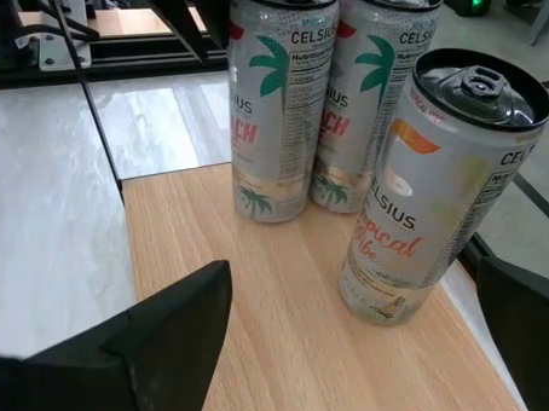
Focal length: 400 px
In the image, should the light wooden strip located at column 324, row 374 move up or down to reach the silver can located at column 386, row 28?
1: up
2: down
1: up
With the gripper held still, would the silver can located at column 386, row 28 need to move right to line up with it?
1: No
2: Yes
1: No
